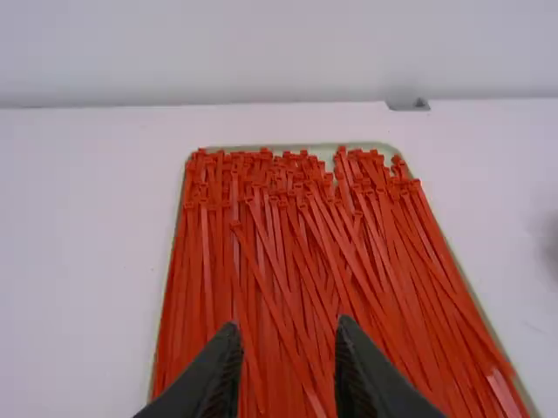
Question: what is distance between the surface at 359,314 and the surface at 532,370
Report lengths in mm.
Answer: about 134 millimeters

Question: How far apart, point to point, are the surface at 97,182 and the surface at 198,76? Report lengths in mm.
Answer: about 223 millimeters

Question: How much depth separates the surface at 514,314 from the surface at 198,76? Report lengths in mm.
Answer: about 213 millimeters

